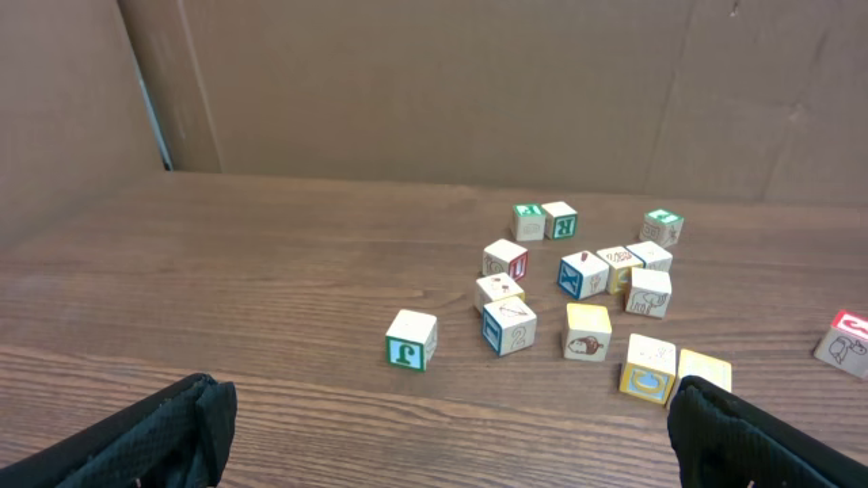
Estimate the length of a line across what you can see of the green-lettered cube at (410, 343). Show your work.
Real size ≈ 4.0 cm
Opposite edges: (405, 366), (417, 312)
Apparent size = √((417 - 405)² + (366 - 312)²) = 55 px
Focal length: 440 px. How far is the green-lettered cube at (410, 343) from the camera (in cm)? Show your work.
Distance from the camera = focal length · real size / apparent size = 440 · 4.0 / 55 = 32.0 cm
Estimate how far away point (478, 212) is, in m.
0.550
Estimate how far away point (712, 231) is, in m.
0.502
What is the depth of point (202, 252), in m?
0.476
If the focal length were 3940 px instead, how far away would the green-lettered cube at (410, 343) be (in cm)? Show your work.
Distance from the camera = focal length · real size / apparent size = 3940 · 4.0 / 55 = 286.5 cm
